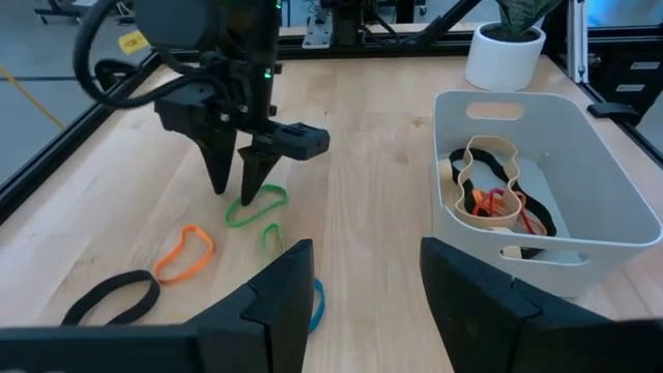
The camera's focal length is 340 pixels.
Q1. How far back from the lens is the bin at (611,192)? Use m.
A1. The depth of the bin at (611,192) is 0.260 metres.

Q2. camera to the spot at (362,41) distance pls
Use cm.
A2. Measured from the camera, the spot at (362,41) is 61.6 centimetres away.

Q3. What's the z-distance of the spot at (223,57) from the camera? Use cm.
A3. The estimated depth of the spot at (223,57) from the camera is 28.0 centimetres.

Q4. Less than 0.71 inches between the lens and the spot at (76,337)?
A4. no

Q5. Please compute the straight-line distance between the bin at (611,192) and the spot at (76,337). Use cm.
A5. From the bin at (611,192) to the spot at (76,337) it is 33.3 centimetres.

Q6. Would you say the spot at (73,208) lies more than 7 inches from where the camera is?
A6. yes

